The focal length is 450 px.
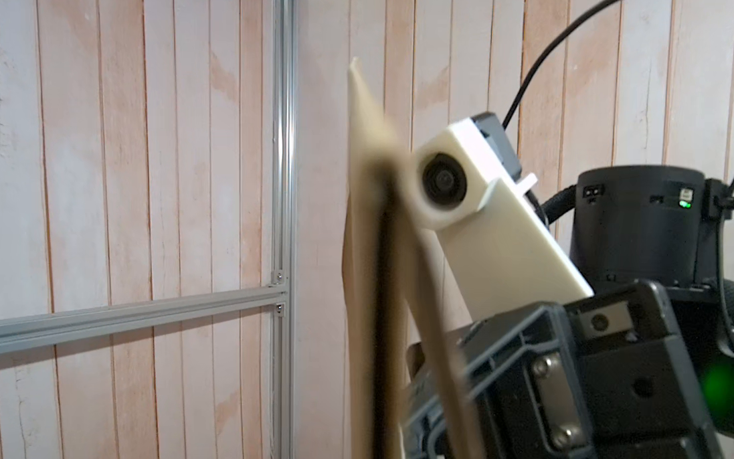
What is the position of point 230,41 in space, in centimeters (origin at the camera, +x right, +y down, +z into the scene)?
(-23.8, -30.2, 82.4)

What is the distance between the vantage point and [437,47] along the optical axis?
81.7cm

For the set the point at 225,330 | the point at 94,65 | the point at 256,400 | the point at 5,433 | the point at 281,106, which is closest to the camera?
the point at 5,433

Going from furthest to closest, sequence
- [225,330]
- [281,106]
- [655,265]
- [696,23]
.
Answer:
[281,106]
[225,330]
[696,23]
[655,265]

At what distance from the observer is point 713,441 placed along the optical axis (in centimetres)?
13.2

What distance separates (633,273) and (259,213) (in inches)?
29.31

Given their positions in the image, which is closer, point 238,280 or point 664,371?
point 664,371

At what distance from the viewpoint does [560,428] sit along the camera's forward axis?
0.136m

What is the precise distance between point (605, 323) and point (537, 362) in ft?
0.096

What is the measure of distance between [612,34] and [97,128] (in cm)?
74.4

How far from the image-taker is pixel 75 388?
1.842 feet

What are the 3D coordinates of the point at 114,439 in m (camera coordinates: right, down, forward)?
(-0.350, 0.273, 0.599)

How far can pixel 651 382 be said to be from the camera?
136mm

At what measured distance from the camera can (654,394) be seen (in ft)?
0.441

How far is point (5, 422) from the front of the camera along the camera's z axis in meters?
0.491

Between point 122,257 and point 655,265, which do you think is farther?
point 122,257

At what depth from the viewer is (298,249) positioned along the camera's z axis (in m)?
0.908

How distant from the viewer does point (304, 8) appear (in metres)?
0.925

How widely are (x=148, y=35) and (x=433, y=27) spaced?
17.98 inches

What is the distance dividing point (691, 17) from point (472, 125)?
684 mm

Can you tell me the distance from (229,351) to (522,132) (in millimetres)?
614

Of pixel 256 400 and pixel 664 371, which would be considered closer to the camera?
pixel 664 371

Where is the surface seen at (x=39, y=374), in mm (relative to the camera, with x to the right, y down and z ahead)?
(-392, 164, 526)
